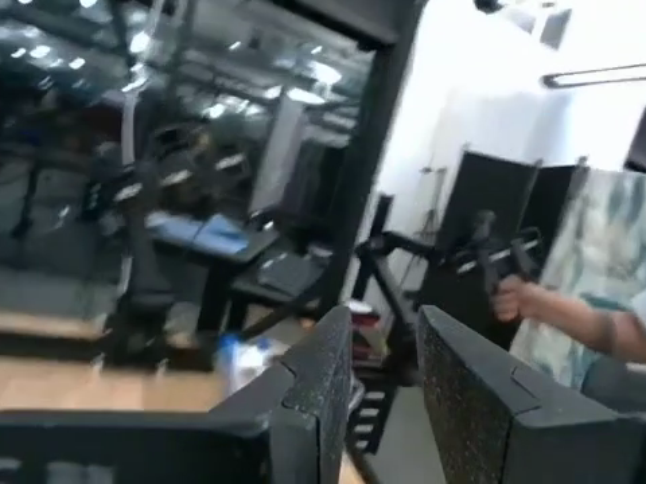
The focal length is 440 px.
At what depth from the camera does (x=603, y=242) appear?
80.30 inches

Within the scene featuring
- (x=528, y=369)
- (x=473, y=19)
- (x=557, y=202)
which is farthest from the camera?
(x=473, y=19)

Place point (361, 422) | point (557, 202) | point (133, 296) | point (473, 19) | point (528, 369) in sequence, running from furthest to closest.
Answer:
1. point (473, 19)
2. point (557, 202)
3. point (361, 422)
4. point (133, 296)
5. point (528, 369)

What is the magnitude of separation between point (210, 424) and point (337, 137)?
12.109ft

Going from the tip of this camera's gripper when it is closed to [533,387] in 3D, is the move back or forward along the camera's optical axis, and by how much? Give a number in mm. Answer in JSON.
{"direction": "back", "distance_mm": 46}

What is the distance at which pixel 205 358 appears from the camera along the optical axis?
88.6cm

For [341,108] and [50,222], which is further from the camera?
[341,108]

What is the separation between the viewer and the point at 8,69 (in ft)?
9.051

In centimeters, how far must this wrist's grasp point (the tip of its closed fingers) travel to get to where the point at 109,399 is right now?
73.7

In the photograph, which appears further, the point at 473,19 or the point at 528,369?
the point at 473,19

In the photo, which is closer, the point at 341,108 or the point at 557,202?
the point at 557,202

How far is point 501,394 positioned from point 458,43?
3343 millimetres

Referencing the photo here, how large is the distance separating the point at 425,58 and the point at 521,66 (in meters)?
0.730

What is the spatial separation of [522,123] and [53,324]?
3204 millimetres

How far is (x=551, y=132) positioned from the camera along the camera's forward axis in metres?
3.187

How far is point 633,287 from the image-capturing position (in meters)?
1.900

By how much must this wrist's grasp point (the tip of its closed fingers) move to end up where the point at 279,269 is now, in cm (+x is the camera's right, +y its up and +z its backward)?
(-15.6, -7.1, -132.9)

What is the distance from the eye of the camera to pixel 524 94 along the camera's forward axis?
3109 millimetres

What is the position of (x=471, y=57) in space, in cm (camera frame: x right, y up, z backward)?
(104.1, 129.2, -299.8)

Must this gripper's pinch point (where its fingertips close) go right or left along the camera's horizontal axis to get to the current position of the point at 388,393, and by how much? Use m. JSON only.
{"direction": "right", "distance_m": 0.141}

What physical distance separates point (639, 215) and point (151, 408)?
7.096 ft

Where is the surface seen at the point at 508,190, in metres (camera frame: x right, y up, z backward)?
(1.143, 0.319, -2.638)

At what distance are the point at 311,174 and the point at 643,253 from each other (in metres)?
2.553

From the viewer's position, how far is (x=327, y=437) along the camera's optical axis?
0.213 feet

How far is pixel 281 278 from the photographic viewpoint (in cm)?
135.6

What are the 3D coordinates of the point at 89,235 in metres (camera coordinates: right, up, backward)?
(-1.664, 0.042, -3.172)

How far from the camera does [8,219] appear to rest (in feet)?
9.677
